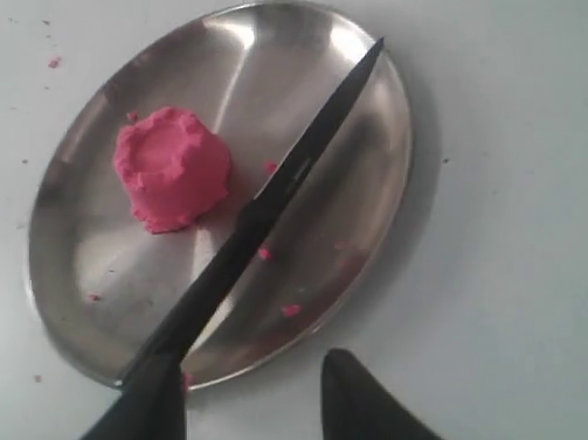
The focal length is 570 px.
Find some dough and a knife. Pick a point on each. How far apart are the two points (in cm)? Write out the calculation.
Dough: pixel (172, 168), depth: about 32.6 cm
Knife: pixel (264, 221), depth: about 30.7 cm
Offset in the image plane: about 6.0 cm
Depth offset = 32.6 - 30.7 = 1.9 cm
Distance = sqrt(offset in the image plane^2 + depth offset^2) = sqrt(6.0^2 + 1.9^2) = 6.3 cm
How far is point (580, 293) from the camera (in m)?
0.247
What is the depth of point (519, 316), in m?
0.253
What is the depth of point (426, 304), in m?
0.272
